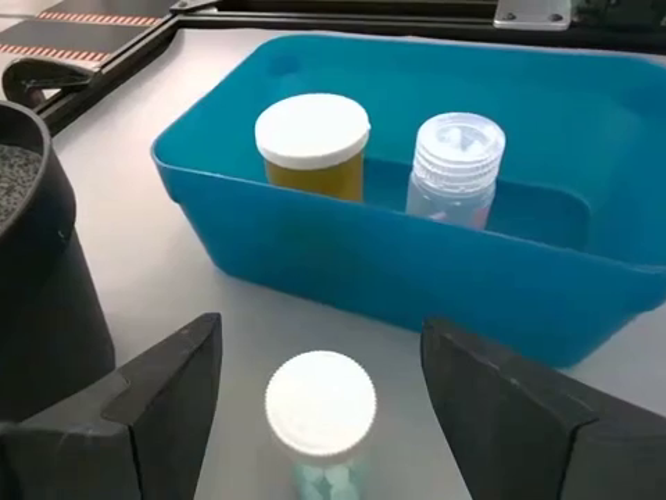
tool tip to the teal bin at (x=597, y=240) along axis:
92 mm
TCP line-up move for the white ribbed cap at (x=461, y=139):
57 mm right, 38 mm up
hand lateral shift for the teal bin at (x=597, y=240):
130 mm right
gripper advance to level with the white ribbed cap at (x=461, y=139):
76 mm
